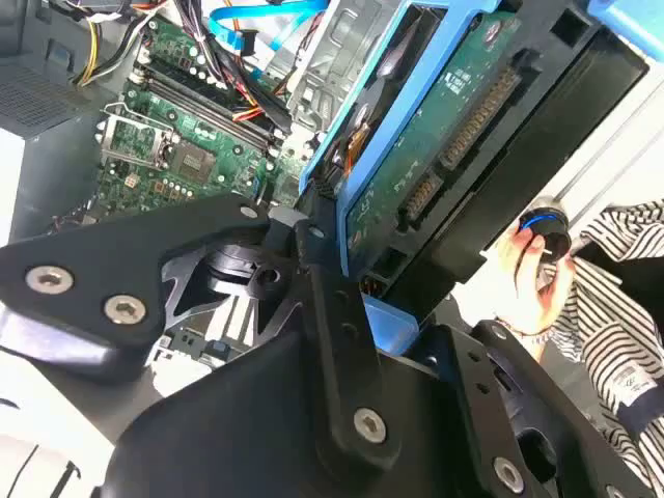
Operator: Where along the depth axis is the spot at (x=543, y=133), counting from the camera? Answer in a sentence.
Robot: The spot at (x=543, y=133) lies at roughly 9.3 centimeters from the camera.
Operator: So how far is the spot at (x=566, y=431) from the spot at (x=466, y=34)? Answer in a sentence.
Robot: The segment joining the spot at (x=566, y=431) and the spot at (x=466, y=34) has a length of 10.0 centimeters.
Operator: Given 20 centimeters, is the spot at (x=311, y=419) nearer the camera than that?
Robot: yes
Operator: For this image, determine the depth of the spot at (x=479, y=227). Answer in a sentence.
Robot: The camera is separated from the spot at (x=479, y=227) by 10.5 centimeters.
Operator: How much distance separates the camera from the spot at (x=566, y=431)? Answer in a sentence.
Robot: The spot at (x=566, y=431) lies at roughly 8.9 centimeters from the camera.
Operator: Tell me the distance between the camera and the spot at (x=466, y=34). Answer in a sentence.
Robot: In camera coordinates, the spot at (x=466, y=34) has a depth of 10.9 centimeters.
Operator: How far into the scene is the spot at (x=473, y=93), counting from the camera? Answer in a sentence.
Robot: Along the camera's viewing axis, the spot at (x=473, y=93) is 9.5 centimeters out.
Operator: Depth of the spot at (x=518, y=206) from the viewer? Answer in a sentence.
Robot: The spot at (x=518, y=206) has a depth from the camera of 10.2 centimeters.
